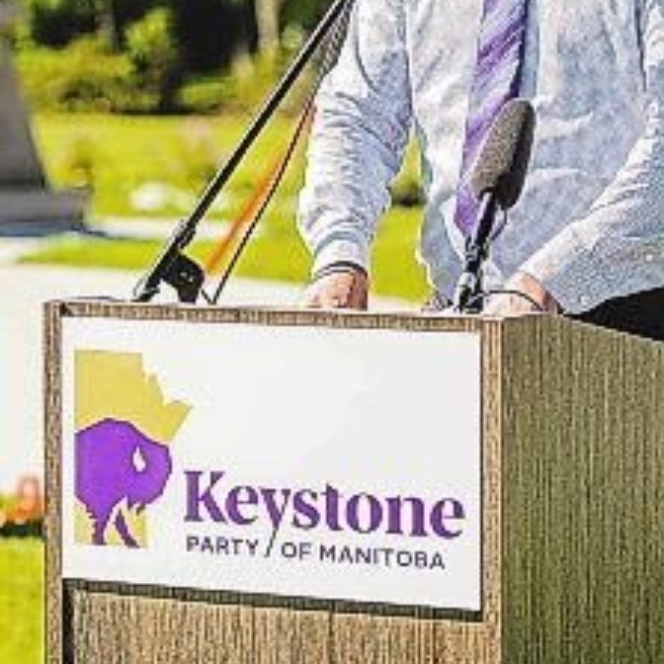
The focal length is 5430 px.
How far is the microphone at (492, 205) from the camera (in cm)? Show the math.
Edges: (518, 99), (465, 312)
Physical size parallel to the image plane ≈ 25.9 cm
Apparent size = √((518 − 465)² + (312 − 99)²) = 219 px
Depth = focal length × physical size / apparent size = 5430 × 25.9 / 219 = 642.2 cm
